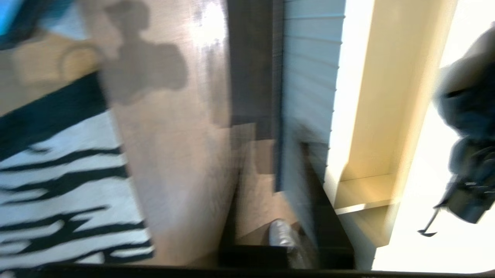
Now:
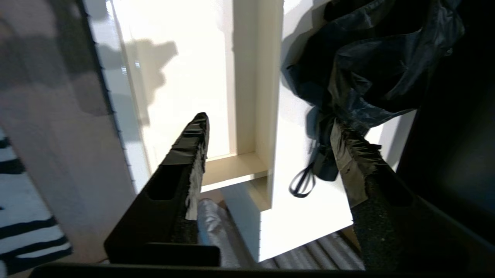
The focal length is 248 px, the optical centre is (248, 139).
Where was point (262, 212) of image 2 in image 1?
[378, 248]
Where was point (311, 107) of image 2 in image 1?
[461, 139]
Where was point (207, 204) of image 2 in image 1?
[281, 224]
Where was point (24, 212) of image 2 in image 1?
[122, 214]
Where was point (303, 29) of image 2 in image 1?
[476, 51]
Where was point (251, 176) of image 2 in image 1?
[363, 205]
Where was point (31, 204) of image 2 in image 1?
[128, 207]
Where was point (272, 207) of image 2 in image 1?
[389, 243]
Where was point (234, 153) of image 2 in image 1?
[339, 179]
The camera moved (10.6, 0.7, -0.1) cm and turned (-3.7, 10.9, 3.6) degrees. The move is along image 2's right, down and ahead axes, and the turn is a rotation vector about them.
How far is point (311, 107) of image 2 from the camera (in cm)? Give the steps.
Same point in image 1: (461, 139)
Lens distortion: small
Without the rotation = (461, 139) rotated by (3.7, -10.9, -3.6) degrees = (390, 114)
Shift in x = 390 - 311 = 79 px
Pixels from centre = 390 - 248 = 142 px
Depth = (focal length × move right - pixels from centre × move ahead) / shift = (248 × 10.6 - 142 × (-0.1)) / 79 = (2628.8 - (-14.2)) / 79 = 2643 / 79 = 33.5 cm
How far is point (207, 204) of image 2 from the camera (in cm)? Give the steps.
Same point in image 1: (281, 224)
Lens distortion: small
Without the rotation = (281, 224) rotated by (3.7, -10.9, -3.6) degrees = (238, 205)
Shift in x = 238 - 207 = 31 px
Pixels from centre = 238 - 248 = -10 px
Depth = (focal length × move right - pixels from centre × move ahead) / shift = (248 × 10.6 - (-10) × (-0.1)) / 31 = (2628.8 - 1) / 31 = 2627.8 / 31 = 84.8 cm
